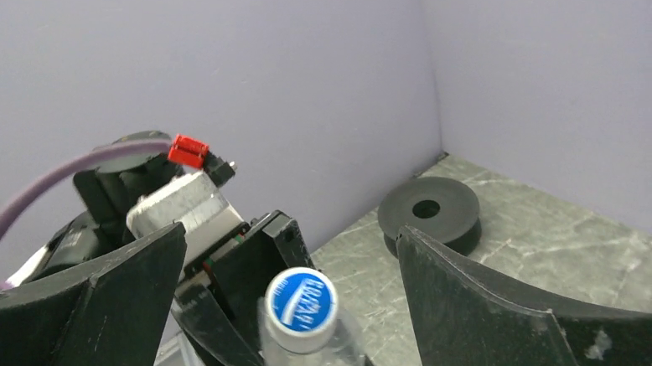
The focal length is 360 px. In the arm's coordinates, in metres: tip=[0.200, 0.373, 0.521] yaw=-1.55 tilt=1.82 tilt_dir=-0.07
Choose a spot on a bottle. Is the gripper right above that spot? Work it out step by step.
Bottle: at (310, 330)
Spot straight below the gripper: (307, 266)
Offset right in the picture ≈ -0.004 m
Offset up in the picture ≈ -0.021 m
Picture right, in the arm's axes = (cos(yaw), sin(yaw)) = (cos(-1.55), sin(-1.55)) = (0.021, -1.000)
Picture up, in the arm's axes = (-sin(yaw), cos(yaw)) = (1.000, 0.021)
Move = offset right × picture right + offset up × picture up = -0.004 × (0.021, -1.000) + (-0.021) × (1.000, 0.021) = (-0.021, 0.004) m
New position = tip + move = (0.200, 0.373) + (-0.021, 0.004) = (0.179, 0.377) m
Length of the move = √((-0.021)² + 0.004²) = 0.021 m
Lined up (within 0.02 m)? 0.021 ≥ 0.02, so no
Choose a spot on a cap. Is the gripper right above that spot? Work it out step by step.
Cap: at (300, 297)
Spot straight below the gripper: (307, 266)
Offset right in the picture ≈ -0.006 m
Offset up in the picture ≈ -0.011 m
Picture right, in the arm's axes = (cos(yaw), sin(yaw)) = (cos(-1.55), sin(-1.55)) = (0.021, -1.000)
Picture up, in the arm's axes = (-sin(yaw), cos(yaw)) = (1.000, 0.021)
Move = offset right × picture right + offset up × picture up = -0.006 × (0.021, -1.000) + (-0.011) × (1.000, 0.021) = (-0.011, 0.006) m
New position = tip + move = (0.200, 0.373) + (-0.011, 0.006) = (0.189, 0.379) m
Length of the move = √((-0.011)² + 0.006²) = 0.013 m
Lined up (within 0.02 m)? 0.013 < 0.02, so yes
